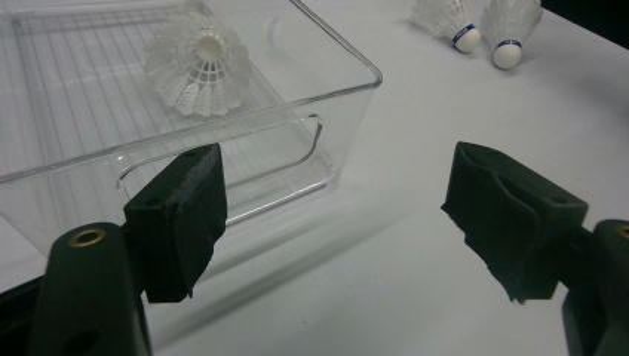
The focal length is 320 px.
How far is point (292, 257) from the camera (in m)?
0.17
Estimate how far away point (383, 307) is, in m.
0.16
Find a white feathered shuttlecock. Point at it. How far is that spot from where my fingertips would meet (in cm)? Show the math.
Where the fingertips would meet: pixel (329, 164), depth: about 10.8 cm
White feathered shuttlecock: pixel (198, 67), depth: about 23.7 cm
Forward = object depth - fingertip depth = 23.7 - 10.8 = 12.9 cm
Right of the fingertips: about -9.1 cm
Down from the fingertips: about -7.7 cm
Straight-line distance = sqrt(forward^2 + right^2 + down^2) = sqrt(12.9^2 + (-9.1)^2 + (-7.7)^2) = 17.6 cm
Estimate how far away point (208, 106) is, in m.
0.22
